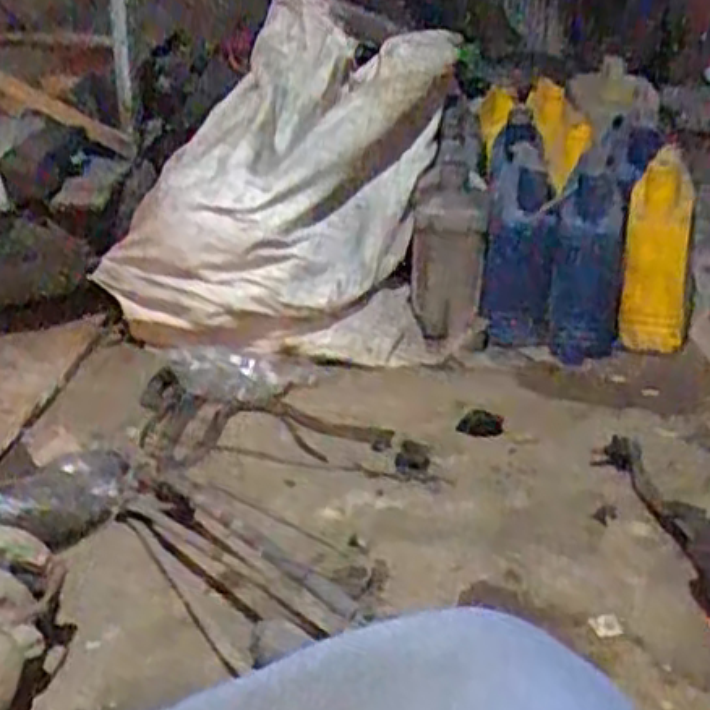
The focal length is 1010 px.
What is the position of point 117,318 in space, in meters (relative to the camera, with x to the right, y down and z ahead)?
(-0.355, -0.055, 1.499)

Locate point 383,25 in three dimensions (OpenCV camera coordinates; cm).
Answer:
(4.0, -47.0, 144.8)

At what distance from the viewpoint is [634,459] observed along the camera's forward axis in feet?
4.17

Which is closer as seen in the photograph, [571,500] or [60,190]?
[571,500]

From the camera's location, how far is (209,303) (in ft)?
4.69

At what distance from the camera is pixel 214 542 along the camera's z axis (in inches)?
43.07

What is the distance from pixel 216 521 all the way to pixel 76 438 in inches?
11.65

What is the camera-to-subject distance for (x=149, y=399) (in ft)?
4.73

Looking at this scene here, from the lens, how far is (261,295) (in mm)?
1413

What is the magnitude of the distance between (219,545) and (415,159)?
67.1cm

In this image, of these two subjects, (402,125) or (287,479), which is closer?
(287,479)

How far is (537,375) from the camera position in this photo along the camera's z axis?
147.9 cm

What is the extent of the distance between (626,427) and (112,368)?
74.2 centimetres

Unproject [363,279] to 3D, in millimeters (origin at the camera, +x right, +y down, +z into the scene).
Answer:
(13, -111, 1491)

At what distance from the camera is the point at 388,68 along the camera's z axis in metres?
1.43

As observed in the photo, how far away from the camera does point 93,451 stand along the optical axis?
1.28 metres

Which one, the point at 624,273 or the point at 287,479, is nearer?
the point at 287,479

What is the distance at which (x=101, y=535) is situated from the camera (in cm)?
113.7

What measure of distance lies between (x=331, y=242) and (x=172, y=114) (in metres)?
0.34

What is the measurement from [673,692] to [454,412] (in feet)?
1.68

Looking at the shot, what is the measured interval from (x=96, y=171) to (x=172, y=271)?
0.21 meters
